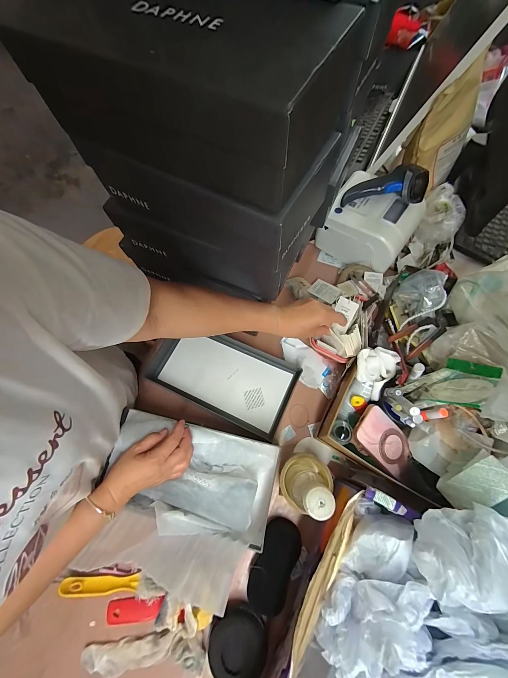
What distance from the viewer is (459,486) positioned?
405mm

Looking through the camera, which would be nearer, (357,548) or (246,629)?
(357,548)

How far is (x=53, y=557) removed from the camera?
1.115 feet

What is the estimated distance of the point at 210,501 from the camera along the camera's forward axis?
44.1 centimetres

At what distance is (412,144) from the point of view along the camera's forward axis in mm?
575

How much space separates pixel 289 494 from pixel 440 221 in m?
0.69

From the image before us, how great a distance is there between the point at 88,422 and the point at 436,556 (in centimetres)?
40.2

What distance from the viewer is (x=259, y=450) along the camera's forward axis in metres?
0.48

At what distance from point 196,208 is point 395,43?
98.8 cm

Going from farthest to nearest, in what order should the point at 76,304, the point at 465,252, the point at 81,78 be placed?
the point at 465,252 → the point at 81,78 → the point at 76,304

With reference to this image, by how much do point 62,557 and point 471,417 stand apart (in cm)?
69.2

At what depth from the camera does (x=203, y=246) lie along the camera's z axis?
0.38m

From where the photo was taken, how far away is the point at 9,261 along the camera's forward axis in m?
0.16

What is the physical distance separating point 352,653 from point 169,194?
56.1cm

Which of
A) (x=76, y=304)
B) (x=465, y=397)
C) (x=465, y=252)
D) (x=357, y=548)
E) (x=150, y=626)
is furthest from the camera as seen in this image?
(x=465, y=252)

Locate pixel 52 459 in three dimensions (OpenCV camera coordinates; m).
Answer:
(-0.175, 0.105, 0.229)

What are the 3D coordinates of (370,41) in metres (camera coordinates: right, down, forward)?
(0.116, -0.295, 0.262)

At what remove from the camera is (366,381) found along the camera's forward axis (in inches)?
18.68

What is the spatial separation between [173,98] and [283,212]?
0.13 metres

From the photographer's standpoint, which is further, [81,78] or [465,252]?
[465,252]

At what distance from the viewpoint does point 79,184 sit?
5.911 ft

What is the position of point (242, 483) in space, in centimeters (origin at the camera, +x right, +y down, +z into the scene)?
(-1.9, 24.8, 45.5)

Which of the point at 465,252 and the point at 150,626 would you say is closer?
the point at 150,626
